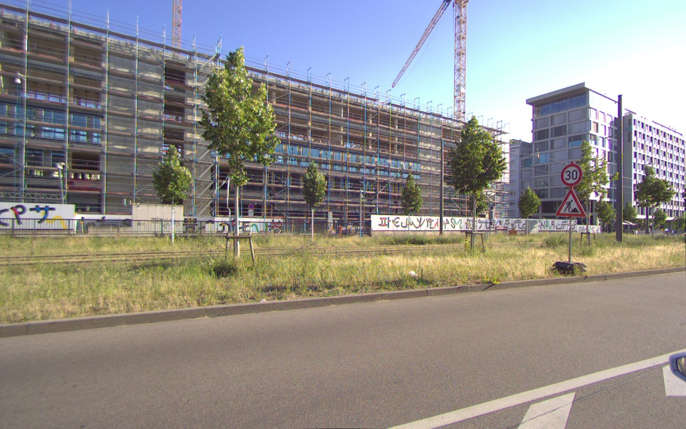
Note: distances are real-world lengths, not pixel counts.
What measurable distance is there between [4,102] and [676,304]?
156ft

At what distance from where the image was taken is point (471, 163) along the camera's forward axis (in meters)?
14.6

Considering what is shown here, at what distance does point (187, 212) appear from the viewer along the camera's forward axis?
39.9 meters

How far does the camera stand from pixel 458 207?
6510cm

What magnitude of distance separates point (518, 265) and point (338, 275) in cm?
527

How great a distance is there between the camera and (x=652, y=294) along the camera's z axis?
7.27m

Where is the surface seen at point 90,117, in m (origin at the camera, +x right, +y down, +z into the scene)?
(-26.38, -9.90, 36.33)

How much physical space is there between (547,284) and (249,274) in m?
6.72

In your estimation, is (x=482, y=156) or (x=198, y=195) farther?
(x=198, y=195)

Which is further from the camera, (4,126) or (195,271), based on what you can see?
(4,126)

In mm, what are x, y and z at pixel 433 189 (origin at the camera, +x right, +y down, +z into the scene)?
(16096, -4857, 64027)

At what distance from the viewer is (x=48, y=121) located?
34.2 metres

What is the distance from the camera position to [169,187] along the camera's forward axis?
2149 centimetres

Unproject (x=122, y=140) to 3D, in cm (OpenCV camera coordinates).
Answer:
(-2415, -791, 3799)

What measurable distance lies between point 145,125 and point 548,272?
42.4 m

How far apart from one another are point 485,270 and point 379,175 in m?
49.4

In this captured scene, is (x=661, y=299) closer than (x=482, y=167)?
Yes

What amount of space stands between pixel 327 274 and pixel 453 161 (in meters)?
8.99

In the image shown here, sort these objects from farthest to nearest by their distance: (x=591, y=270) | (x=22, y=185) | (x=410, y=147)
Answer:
(x=410, y=147), (x=22, y=185), (x=591, y=270)

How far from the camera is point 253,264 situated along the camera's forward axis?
930 cm

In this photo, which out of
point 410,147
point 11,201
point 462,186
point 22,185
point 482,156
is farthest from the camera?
point 410,147

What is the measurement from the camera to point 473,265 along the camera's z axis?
9501mm

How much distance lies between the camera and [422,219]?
52804 mm
